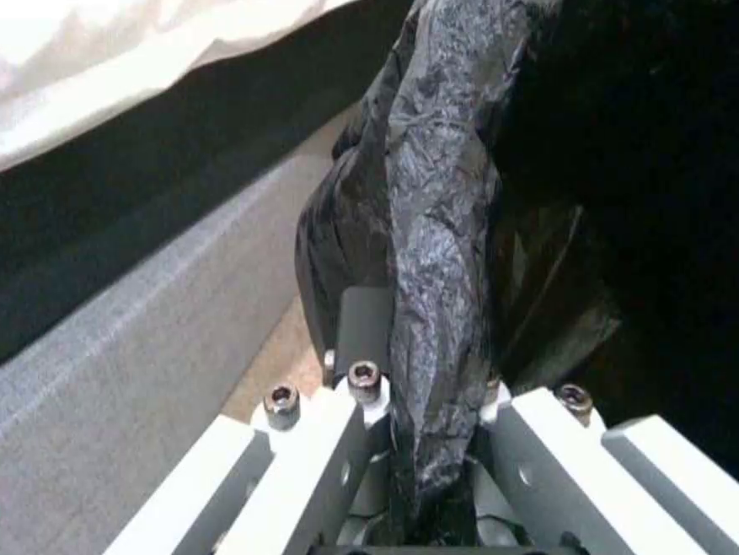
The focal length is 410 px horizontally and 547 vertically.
quick q: the spot at (135, 72) under 8 inches from the cam?
A: No
B: Yes
Answer: A
The spot at (135, 72) and the spot at (23, 420): distance?
A: 5.6 inches
B: 3.9 inches
C: 8.1 inches
Answer: C
in the picture how much farther away the spot at (138, 117) is than the spot at (104, 11)
A: 1.7 inches
B: 3.0 inches
Answer: B
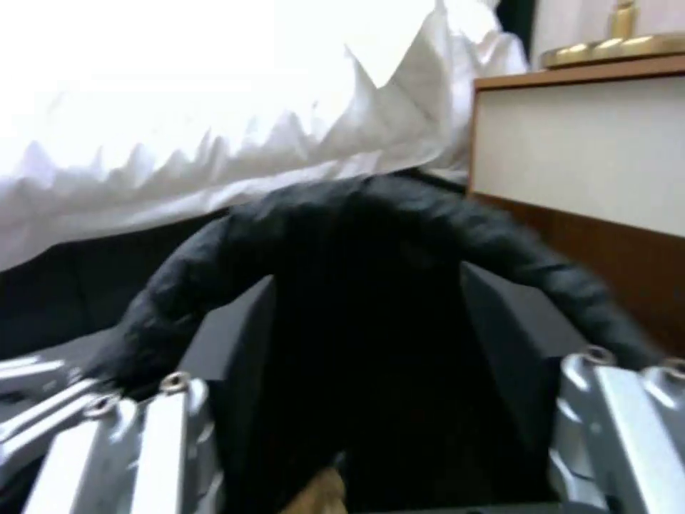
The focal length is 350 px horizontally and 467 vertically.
quick q: the spot at (621, 244) under 70 inches from the cam?
A: Yes
B: No
Answer: A
The spot at (544, 68) and the spot at (621, 244): distance?
A: 8.2 inches
B: 14.5 inches
Answer: B
in the picture how much farther away the spot at (409, 109) is than the spot at (149, 309)
A: 17.6 inches
B: 37.1 inches
Answer: A
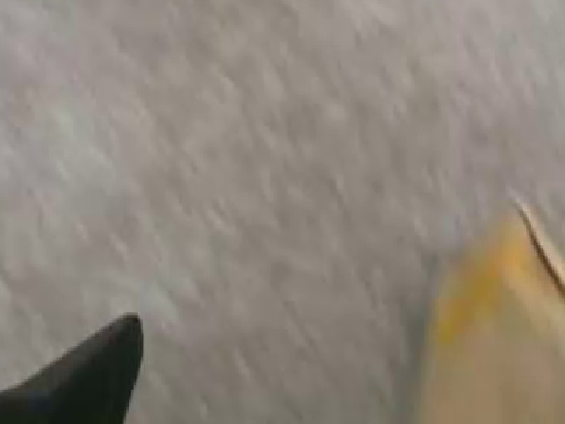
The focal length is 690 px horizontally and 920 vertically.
quick q: the spot at (347, 245) under 3 inches from the cam?
A: Yes
B: No
Answer: B
The spot at (470, 196) and the spot at (347, 245): distance?
A: 1.6 inches
B: 0.9 inches
Answer: A
in the picture how much farther away the spot at (235, 41) is than the spot at (211, 223)
A: 2.6 inches
B: 1.2 inches
Answer: B
